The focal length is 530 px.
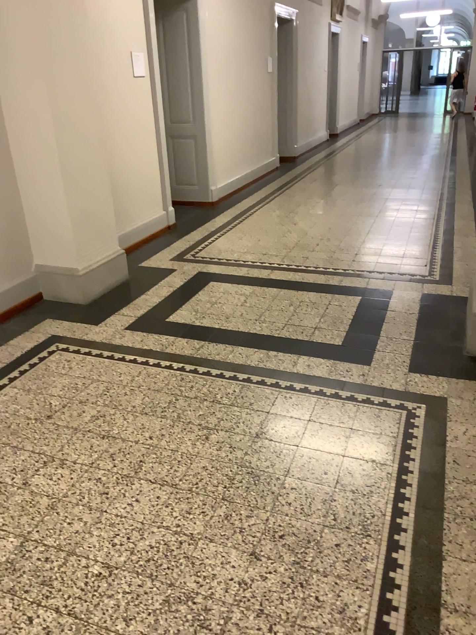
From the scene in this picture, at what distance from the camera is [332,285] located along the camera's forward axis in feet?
13.4

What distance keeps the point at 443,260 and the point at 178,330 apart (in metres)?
2.42

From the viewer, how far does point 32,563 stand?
5.92 ft

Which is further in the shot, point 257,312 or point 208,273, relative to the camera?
point 208,273

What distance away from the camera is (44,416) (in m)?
2.60

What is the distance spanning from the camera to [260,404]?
2650mm

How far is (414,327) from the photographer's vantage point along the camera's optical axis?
3.38 m

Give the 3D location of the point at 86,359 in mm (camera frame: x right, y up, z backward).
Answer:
(-904, -261, -3131)

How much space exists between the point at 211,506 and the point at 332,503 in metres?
0.47

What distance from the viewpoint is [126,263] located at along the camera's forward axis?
4.67 meters

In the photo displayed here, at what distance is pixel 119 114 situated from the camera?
4594mm

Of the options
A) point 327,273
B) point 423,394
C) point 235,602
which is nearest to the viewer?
point 235,602

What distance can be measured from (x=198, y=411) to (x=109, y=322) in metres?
1.29

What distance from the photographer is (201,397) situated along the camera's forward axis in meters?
2.72

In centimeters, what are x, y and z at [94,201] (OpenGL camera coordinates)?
(-108, 86, -393)

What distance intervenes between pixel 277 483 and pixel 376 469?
423 mm

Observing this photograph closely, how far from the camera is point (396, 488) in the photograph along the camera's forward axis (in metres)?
2.07

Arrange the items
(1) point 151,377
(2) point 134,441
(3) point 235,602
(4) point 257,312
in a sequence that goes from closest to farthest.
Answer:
(3) point 235,602 → (2) point 134,441 → (1) point 151,377 → (4) point 257,312

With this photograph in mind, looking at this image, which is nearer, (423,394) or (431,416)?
(431,416)

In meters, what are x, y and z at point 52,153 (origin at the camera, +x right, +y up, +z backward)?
(-1.24, 1.07, -3.50)

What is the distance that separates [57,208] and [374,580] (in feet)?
9.98

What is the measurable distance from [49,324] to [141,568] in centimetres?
222

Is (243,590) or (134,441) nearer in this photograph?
(243,590)
